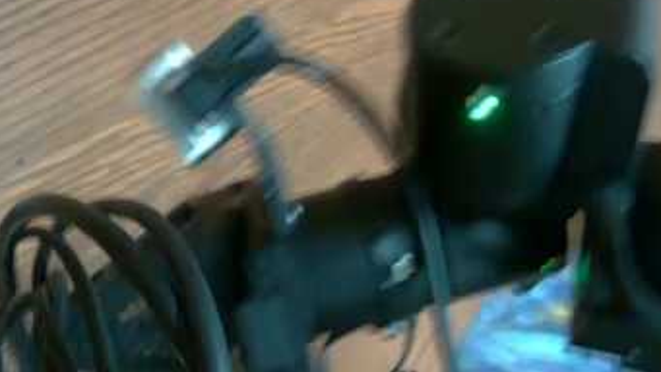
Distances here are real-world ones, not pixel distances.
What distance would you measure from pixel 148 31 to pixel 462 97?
1.210 ft

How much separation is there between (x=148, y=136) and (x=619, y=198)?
0.347m

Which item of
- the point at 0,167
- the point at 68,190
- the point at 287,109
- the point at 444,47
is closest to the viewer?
the point at 444,47

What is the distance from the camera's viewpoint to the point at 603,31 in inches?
7.38

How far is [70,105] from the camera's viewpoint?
0.424 meters

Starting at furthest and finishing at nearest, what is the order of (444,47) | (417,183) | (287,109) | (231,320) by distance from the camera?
(287,109) > (417,183) > (231,320) > (444,47)

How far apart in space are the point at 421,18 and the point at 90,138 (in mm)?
304

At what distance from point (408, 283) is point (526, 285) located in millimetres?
53

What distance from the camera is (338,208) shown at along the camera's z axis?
237mm

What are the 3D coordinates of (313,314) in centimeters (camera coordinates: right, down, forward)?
(-0.7, 4.7, 23.1)

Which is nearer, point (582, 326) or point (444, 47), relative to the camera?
point (444, 47)

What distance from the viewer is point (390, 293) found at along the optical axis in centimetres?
23.6

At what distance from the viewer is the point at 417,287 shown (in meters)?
0.238

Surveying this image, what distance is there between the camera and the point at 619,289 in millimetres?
217

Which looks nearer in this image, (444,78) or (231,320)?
(444,78)

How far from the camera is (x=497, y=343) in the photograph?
114.7 cm

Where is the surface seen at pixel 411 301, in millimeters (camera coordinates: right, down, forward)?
(29, 43, 240)

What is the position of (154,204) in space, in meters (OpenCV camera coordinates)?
(-0.134, 0.014, 0.465)

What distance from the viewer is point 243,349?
0.688 ft

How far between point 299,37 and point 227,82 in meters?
0.467

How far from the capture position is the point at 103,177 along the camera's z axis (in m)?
0.432

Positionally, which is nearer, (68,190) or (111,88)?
(68,190)

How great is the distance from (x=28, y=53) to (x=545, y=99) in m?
0.345
